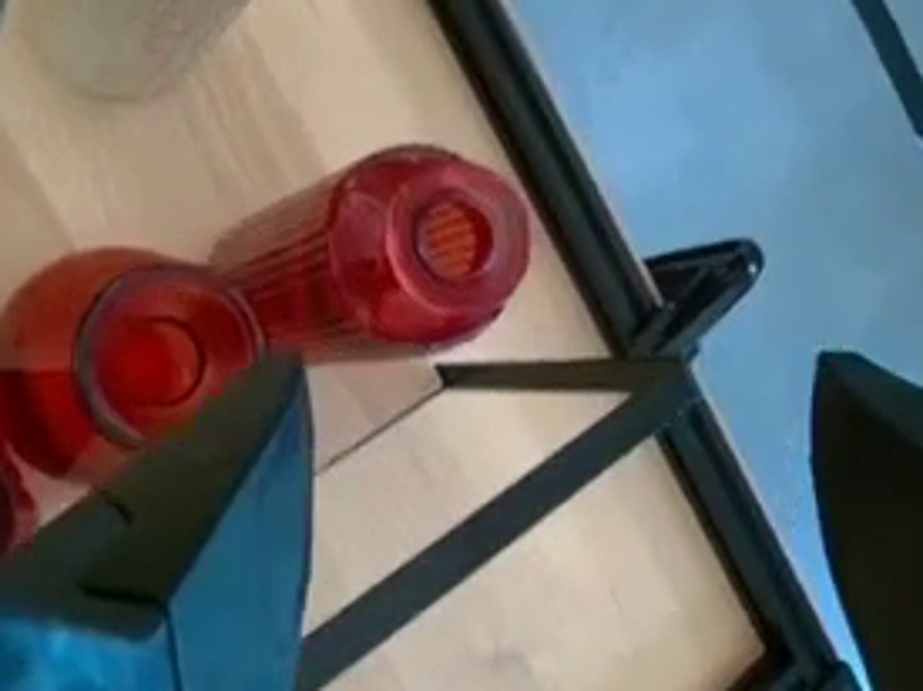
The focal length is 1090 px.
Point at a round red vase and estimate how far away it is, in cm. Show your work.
Location: (377, 266)
Edges: (338, 176), (426, 345)
Apparent size = sqrt((426 - 338)^2 + (345 - 176)^2) = 191 px
True size: about 4.4 cm
Distance = focal length * true size / apparent size = 1090 * 4.4 / 191 = 25.1 cm
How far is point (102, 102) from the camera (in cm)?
33.8
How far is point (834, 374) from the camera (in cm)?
9.9
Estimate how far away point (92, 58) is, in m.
0.307
